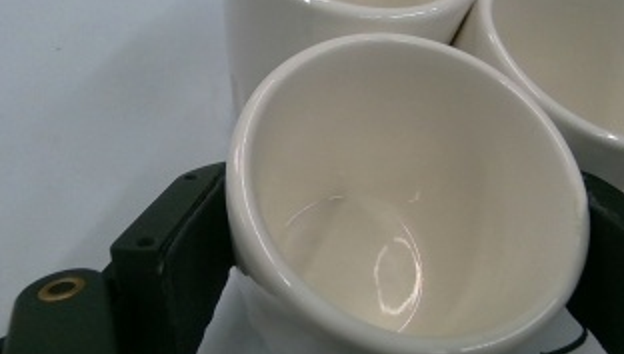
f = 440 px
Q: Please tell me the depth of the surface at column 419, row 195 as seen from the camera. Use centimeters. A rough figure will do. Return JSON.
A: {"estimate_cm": 10}
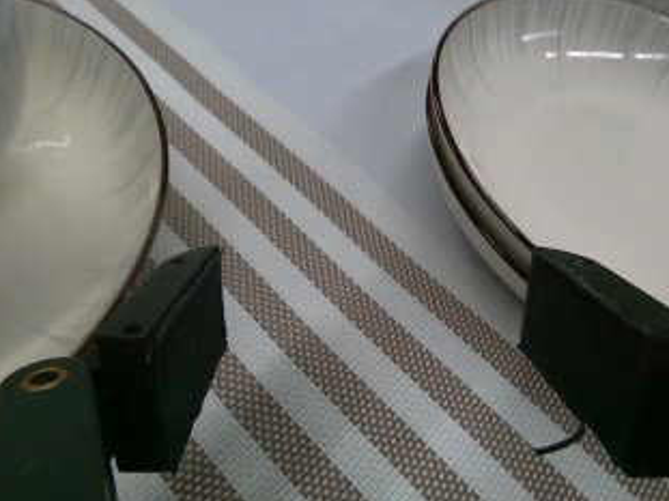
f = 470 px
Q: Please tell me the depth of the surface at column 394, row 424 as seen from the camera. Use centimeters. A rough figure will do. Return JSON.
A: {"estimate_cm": 13}
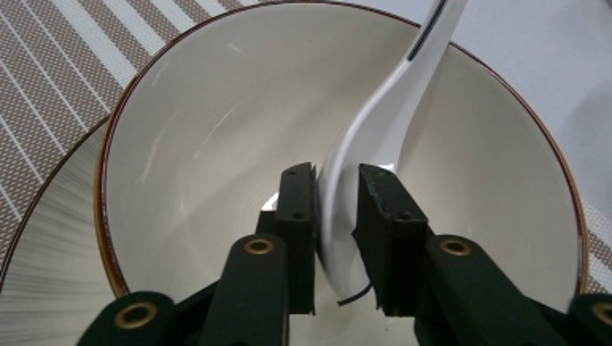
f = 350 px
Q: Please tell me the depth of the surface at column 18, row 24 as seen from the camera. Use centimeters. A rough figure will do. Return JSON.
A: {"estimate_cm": 18}
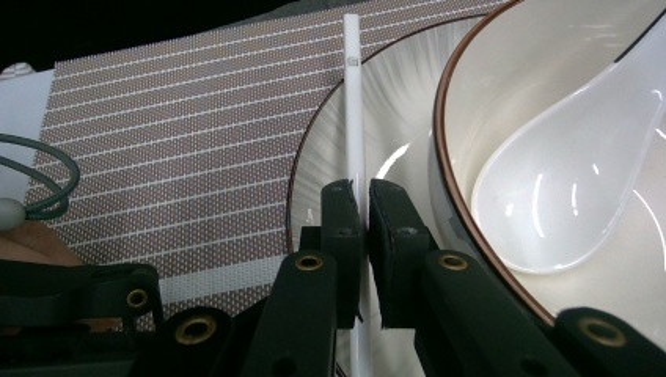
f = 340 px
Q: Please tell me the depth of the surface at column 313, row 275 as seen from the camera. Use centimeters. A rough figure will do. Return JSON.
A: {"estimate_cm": 7}
